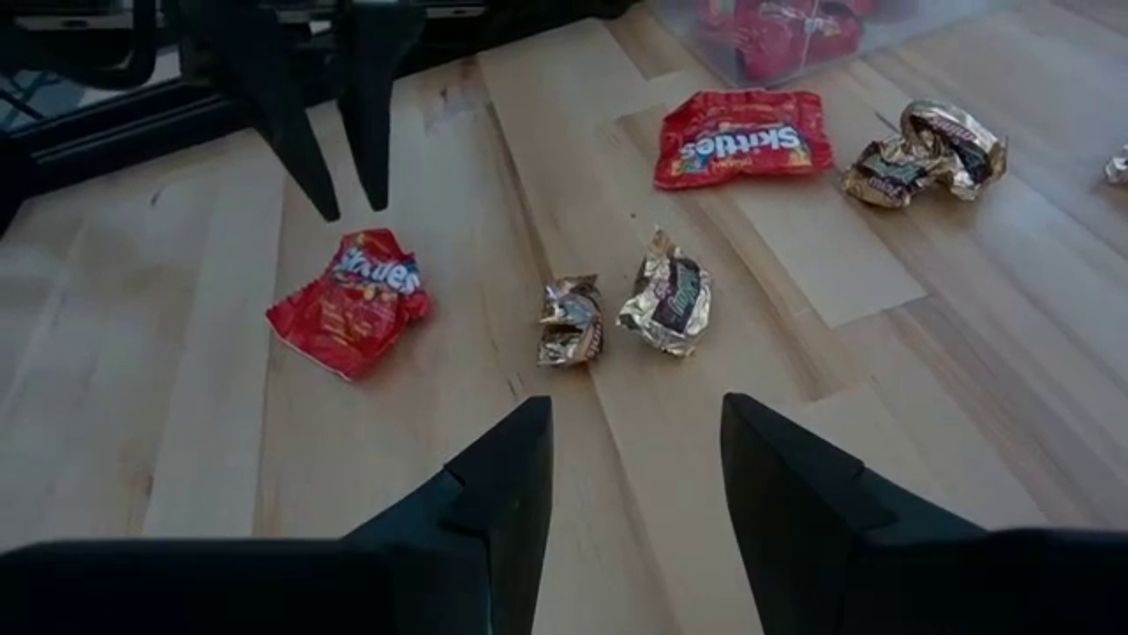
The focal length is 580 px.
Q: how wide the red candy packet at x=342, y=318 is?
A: 6.5 centimetres, roughly.
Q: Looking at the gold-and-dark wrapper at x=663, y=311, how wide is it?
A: Roughly 3.1 centimetres.
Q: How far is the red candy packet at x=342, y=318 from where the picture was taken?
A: Roughly 25.6 centimetres from the viewpoint.
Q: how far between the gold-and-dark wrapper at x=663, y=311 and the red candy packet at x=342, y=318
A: Best guess: 14.2 centimetres.
